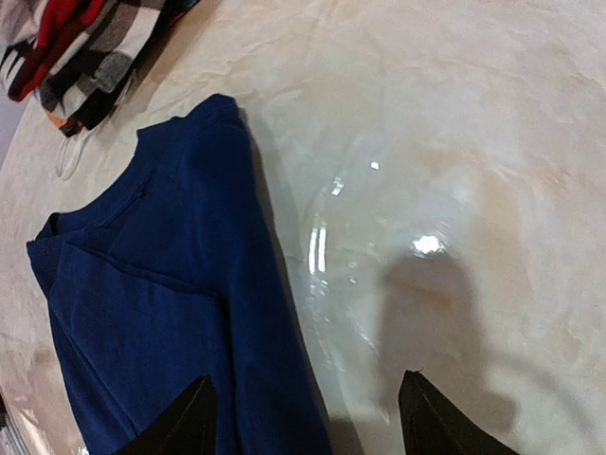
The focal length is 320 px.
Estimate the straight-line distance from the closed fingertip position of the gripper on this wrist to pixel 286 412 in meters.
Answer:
0.032

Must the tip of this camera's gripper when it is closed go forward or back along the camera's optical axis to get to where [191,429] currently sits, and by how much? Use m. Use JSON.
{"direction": "back", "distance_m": 0.024}

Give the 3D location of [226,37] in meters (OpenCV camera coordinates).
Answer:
(-0.052, -0.126, 0.187)

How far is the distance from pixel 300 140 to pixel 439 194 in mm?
70

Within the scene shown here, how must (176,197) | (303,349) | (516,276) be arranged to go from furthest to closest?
(176,197), (303,349), (516,276)

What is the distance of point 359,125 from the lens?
144 millimetres

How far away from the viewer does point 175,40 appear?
0.208 metres

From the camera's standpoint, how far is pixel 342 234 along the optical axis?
0.140 meters

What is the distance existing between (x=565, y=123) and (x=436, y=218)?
0.259 ft

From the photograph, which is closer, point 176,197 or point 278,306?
point 278,306

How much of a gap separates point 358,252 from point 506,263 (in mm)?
63

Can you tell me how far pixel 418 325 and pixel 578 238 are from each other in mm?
79

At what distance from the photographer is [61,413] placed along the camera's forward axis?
0.208m

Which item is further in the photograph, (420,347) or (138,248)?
(138,248)

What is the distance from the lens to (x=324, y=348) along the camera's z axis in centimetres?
13.5

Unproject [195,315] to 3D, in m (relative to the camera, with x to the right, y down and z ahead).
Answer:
(-0.048, 0.039, 0.134)

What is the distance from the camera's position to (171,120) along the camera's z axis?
0.175m

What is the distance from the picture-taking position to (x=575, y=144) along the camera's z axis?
0.105 metres

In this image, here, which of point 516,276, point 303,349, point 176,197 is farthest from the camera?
point 176,197

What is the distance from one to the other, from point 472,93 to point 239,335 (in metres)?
0.147

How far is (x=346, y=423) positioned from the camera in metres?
0.125

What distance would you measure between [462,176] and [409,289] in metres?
0.052

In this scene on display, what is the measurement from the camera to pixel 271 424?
11.3 cm

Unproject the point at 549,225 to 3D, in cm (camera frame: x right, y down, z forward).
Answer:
(10.1, -0.1, 10.7)

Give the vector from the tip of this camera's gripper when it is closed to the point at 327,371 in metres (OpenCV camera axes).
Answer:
(0.009, 0.011, 0.040)

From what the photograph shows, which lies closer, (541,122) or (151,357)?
(541,122)

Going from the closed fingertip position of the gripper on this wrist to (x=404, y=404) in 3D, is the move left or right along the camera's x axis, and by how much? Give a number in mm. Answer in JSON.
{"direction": "right", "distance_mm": 30}
